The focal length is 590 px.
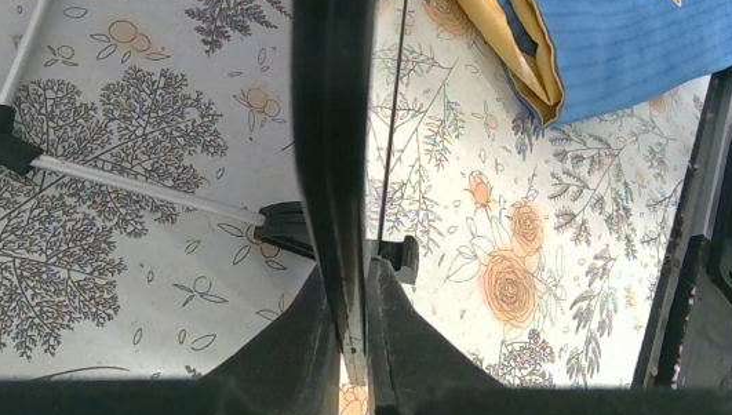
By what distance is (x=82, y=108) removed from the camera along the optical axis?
0.215 meters

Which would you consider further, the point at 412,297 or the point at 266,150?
the point at 412,297

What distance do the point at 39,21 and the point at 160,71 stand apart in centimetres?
4.5

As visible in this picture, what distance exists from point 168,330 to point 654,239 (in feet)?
1.112

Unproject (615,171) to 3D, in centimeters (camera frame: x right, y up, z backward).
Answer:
(17.3, 2.5, -41.0)

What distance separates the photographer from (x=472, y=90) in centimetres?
34.4

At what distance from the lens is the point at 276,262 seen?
0.793 feet

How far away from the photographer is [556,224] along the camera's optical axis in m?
0.354

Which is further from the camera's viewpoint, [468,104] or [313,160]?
[468,104]

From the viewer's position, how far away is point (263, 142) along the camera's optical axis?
25.4cm

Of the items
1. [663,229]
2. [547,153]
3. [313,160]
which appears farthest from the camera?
[663,229]

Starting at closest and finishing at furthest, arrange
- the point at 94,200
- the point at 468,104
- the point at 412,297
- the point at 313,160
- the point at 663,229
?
the point at 313,160 → the point at 94,200 → the point at 412,297 → the point at 468,104 → the point at 663,229

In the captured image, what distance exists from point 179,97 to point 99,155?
0.041 m

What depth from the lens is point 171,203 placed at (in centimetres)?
22.4

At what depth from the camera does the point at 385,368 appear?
3.19 inches

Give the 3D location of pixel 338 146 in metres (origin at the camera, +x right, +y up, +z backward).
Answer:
(-0.003, 0.007, -0.065)

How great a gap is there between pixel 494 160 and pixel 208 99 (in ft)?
0.551

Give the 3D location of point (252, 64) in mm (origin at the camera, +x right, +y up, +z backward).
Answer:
(-50, 64, -262)

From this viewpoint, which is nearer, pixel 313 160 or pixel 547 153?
pixel 313 160

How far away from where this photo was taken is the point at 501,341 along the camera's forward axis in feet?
0.991

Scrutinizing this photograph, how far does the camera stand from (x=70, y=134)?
210mm

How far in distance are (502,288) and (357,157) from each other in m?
0.261

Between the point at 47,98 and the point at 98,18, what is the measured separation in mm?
40
